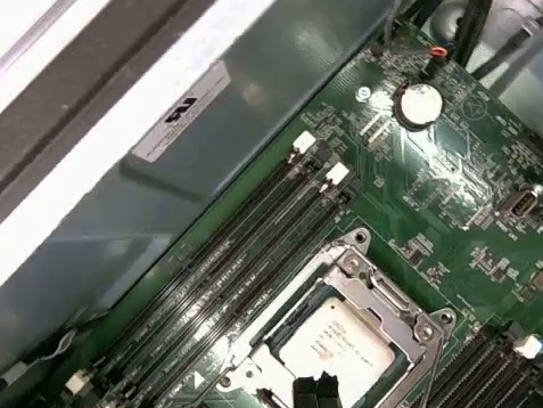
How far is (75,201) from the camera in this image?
0.071 meters

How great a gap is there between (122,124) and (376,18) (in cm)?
17.0

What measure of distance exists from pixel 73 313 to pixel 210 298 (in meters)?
0.060

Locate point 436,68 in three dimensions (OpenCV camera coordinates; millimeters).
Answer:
(79, -64, 213)

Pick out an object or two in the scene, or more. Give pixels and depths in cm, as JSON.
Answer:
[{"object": "silvery cpu cover", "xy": [356, 269], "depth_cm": 20.9}, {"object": "thin locking lever", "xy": [425, 399], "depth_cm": 20.6}]

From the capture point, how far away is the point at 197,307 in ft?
0.707

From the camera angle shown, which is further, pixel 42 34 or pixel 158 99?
pixel 42 34

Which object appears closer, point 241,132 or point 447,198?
point 241,132

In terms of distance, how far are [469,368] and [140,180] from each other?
0.572 feet

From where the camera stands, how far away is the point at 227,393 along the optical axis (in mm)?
214

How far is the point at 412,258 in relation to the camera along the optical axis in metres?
0.215

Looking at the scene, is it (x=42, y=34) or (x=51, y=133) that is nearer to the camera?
(x=51, y=133)

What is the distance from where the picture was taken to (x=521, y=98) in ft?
0.763

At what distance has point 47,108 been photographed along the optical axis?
70 mm

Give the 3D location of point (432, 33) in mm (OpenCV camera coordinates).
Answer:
(86, -91, 238)

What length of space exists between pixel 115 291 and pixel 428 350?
14.7cm

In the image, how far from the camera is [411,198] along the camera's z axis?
0.711ft

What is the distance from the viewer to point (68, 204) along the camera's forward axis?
0.231 feet
